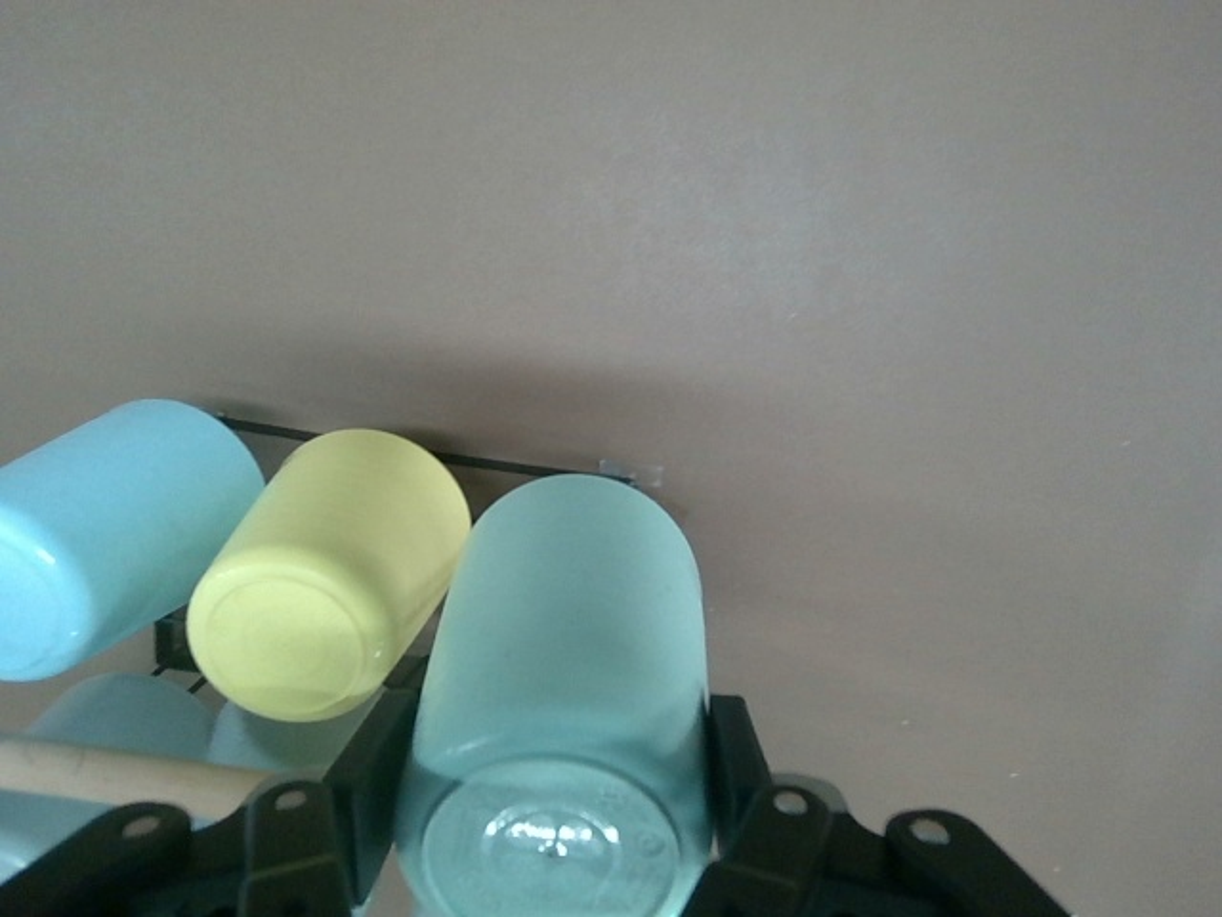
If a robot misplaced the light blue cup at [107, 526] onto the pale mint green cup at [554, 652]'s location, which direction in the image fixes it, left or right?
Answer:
Left.
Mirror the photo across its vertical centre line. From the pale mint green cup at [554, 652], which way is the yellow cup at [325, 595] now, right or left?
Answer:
Right.
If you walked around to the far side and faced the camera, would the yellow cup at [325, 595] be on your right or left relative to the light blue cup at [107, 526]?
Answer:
Left.
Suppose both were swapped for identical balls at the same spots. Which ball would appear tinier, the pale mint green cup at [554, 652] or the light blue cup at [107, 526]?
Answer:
The light blue cup.
